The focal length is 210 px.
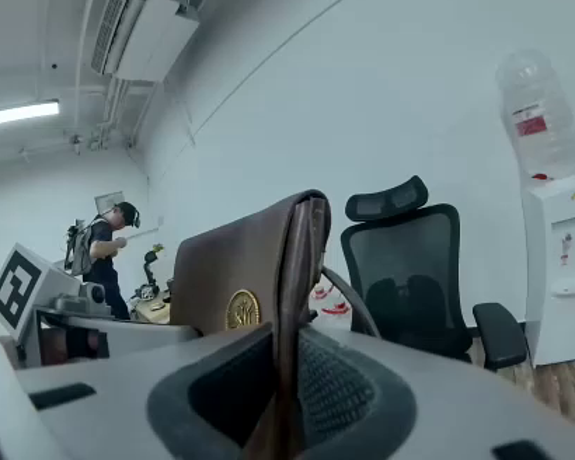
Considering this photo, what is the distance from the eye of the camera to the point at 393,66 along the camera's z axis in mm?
839

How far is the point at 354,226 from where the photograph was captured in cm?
101.7

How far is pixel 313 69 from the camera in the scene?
108.3 cm

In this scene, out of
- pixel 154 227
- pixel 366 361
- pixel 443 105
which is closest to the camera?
pixel 366 361

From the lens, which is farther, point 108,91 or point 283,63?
point 108,91

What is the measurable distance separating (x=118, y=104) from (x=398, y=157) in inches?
122.75

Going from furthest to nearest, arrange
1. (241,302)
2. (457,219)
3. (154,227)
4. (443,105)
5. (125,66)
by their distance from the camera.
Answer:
1. (154,227)
2. (125,66)
3. (443,105)
4. (457,219)
5. (241,302)

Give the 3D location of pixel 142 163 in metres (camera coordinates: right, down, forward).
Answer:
(-2.440, -1.105, 3.051)

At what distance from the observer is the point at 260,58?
1261 millimetres

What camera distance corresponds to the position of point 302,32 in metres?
1.031

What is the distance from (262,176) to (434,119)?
116.9 cm

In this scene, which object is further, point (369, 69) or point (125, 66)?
point (125, 66)

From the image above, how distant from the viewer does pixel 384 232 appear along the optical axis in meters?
0.903

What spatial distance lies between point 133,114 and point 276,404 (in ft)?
11.567

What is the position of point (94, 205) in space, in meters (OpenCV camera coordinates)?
(-2.857, -0.341, 2.482)

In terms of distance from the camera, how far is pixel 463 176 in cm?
81.8

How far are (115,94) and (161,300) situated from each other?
2447mm

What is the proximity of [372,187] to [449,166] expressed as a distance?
0.413m

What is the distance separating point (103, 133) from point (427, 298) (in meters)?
3.925

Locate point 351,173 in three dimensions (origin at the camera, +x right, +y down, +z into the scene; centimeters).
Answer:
(36.8, -32.6, 116.4)

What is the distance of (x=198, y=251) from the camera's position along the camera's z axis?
0.164 meters

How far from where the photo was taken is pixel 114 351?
111mm
